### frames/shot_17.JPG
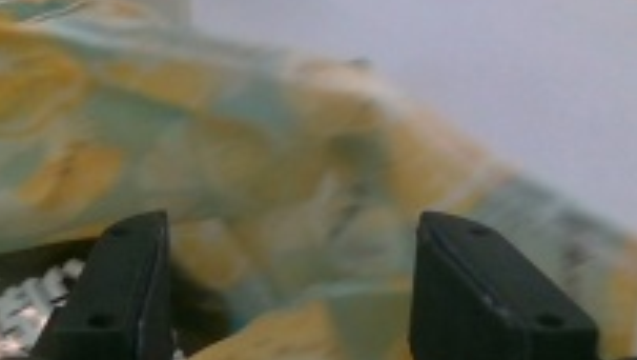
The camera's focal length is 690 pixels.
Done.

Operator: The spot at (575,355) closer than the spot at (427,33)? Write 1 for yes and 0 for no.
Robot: 1
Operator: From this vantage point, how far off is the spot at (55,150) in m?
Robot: Roughly 0.192 m from the viewpoint.
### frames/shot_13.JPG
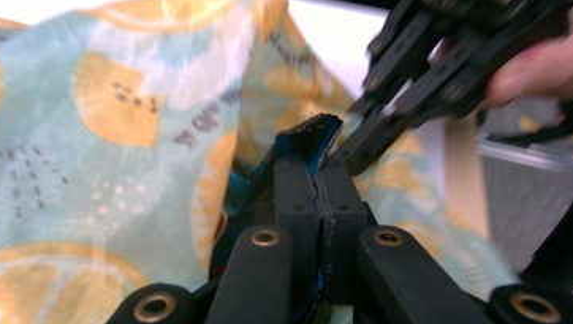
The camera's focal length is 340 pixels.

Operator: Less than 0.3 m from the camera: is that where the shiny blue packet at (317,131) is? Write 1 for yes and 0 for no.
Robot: 1
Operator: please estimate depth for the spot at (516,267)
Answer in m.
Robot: 0.981 m.
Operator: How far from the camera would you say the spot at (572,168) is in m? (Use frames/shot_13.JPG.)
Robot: About 1.207 m from the camera.
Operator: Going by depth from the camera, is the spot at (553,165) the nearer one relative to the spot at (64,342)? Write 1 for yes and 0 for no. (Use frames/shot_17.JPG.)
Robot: 0
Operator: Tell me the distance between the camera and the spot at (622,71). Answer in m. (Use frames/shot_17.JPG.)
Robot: 0.355 m, roughly.
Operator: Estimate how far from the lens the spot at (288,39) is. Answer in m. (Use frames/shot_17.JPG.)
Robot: 0.389 m or so.
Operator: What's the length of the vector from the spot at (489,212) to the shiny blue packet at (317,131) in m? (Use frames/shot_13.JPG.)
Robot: My estimate is 1.160 m.
